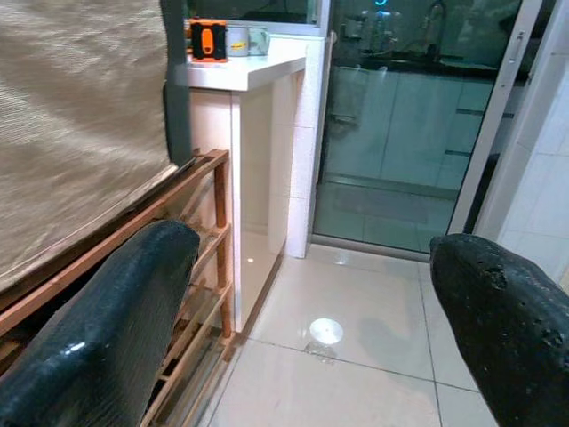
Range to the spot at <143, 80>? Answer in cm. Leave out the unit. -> 46.3
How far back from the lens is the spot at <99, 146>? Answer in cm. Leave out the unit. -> 40.5
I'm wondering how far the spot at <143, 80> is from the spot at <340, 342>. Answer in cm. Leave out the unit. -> 88.1
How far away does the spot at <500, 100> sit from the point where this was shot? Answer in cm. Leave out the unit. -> 115.8
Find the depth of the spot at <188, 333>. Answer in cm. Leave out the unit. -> 77.8
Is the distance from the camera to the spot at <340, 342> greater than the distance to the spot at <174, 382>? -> yes
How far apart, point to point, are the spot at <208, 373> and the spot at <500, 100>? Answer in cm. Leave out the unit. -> 119.8
